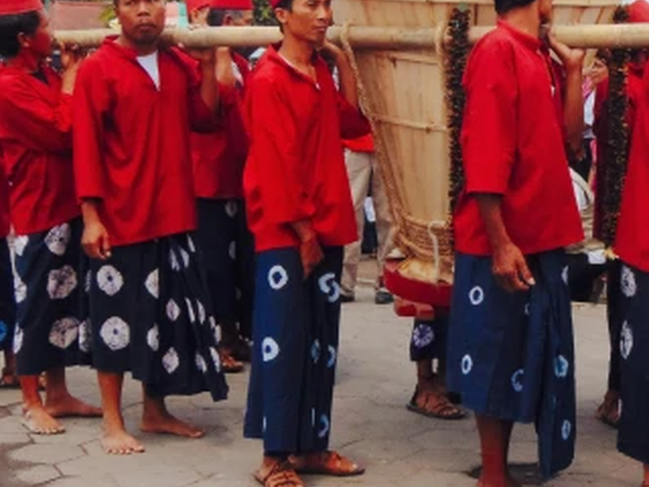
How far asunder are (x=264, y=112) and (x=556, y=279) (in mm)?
1250

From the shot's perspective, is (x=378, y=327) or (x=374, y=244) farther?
(x=374, y=244)

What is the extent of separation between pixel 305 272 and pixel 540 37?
127 cm

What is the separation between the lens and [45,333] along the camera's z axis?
5.80 m

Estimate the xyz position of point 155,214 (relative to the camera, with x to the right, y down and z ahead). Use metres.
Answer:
(-0.70, -0.13, 5.28)

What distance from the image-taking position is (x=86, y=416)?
19.6 ft

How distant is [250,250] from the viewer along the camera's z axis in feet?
21.6

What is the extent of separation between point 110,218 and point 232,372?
174cm

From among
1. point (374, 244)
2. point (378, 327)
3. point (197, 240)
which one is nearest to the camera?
point (197, 240)

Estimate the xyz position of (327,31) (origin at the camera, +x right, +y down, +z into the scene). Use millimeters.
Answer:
(11, -814, 4727)

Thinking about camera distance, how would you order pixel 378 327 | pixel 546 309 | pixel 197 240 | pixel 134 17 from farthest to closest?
pixel 378 327 → pixel 197 240 → pixel 134 17 → pixel 546 309

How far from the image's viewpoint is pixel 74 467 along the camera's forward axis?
5184 millimetres

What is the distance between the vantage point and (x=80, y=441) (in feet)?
18.3

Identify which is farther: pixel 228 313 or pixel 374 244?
pixel 374 244

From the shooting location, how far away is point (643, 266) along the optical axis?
164 inches

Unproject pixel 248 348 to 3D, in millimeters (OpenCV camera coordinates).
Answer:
(-408, 568, 6928)

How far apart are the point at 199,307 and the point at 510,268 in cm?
181

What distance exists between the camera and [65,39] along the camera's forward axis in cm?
582

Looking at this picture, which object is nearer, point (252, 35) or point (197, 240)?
point (252, 35)

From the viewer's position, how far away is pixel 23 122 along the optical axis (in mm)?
5520

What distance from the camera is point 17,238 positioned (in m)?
5.83

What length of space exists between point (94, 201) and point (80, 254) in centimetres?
66

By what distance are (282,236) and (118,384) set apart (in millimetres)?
1265
